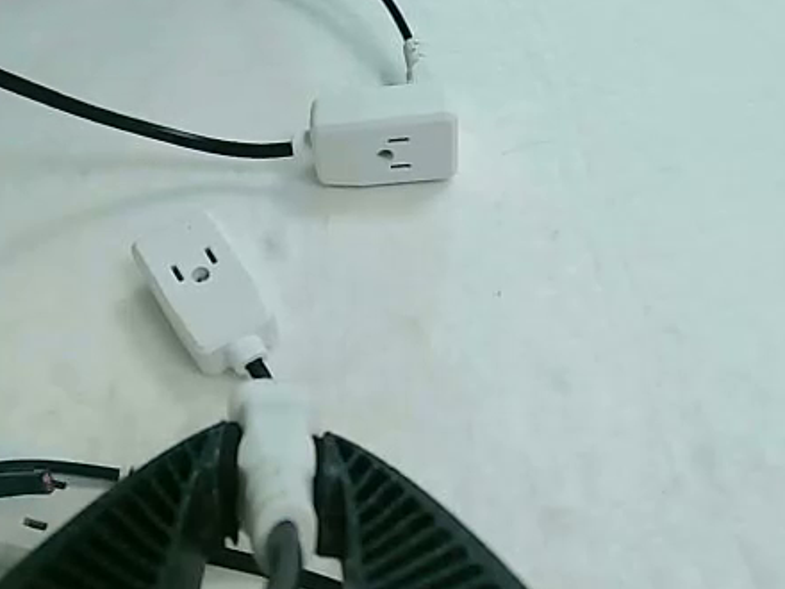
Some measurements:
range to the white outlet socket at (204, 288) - 9.9 in
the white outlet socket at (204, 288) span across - 1.2 in
